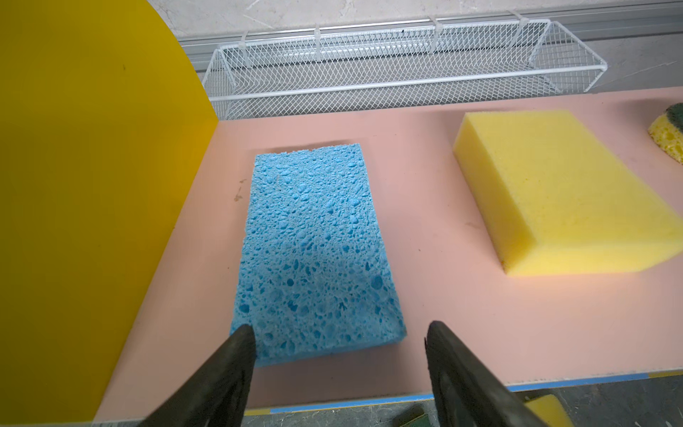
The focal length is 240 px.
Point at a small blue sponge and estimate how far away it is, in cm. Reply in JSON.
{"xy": [316, 298], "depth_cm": 10.7}
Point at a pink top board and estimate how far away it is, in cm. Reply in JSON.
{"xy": [560, 326], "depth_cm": 11.0}
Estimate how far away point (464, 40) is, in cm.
31.5
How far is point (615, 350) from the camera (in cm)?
10.4
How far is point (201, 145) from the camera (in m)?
0.187
